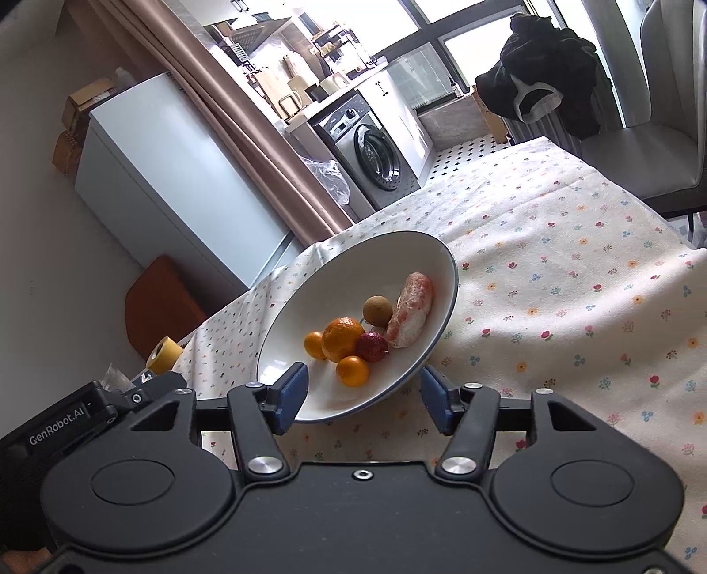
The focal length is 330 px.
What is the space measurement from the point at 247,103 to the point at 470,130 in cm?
189.0

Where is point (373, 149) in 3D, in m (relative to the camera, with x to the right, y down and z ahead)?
(0.058, -0.822, 1.783)

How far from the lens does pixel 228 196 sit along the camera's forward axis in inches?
41.97

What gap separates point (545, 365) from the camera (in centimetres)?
17.7

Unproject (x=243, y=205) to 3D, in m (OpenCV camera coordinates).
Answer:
(-0.435, -0.315, 1.115)

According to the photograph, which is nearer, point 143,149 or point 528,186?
point 528,186

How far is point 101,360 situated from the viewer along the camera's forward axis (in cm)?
101.8

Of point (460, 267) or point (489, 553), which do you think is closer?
point (489, 553)

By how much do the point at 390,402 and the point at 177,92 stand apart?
1.285 metres

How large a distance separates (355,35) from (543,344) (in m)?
2.760

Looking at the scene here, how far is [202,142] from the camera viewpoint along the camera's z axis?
1.001 m

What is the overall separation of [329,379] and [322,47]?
9.254ft

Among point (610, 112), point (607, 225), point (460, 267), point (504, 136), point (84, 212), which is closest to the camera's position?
point (607, 225)

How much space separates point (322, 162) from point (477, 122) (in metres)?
1.497

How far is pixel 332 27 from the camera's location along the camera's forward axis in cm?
199.2

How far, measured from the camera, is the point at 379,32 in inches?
80.63

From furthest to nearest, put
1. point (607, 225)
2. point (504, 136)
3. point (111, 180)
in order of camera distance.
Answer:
point (504, 136), point (111, 180), point (607, 225)

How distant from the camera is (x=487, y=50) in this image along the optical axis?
189.2cm

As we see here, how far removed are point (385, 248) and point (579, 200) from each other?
20.0 cm

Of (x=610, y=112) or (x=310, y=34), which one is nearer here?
(x=610, y=112)

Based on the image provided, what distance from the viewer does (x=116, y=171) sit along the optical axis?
2.688ft

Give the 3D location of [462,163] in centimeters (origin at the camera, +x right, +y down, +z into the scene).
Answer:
(71.2, -92.0, 216.8)

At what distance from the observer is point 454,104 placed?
2199 millimetres
